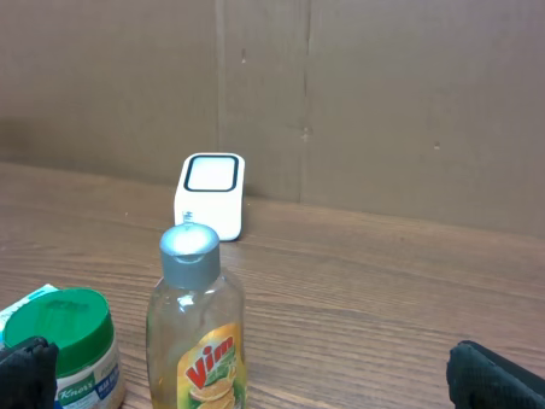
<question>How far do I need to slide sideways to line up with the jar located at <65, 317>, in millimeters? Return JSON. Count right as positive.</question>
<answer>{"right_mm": -134}</answer>
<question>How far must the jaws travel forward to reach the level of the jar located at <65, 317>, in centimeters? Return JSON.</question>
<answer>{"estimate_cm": 13.8}</answer>
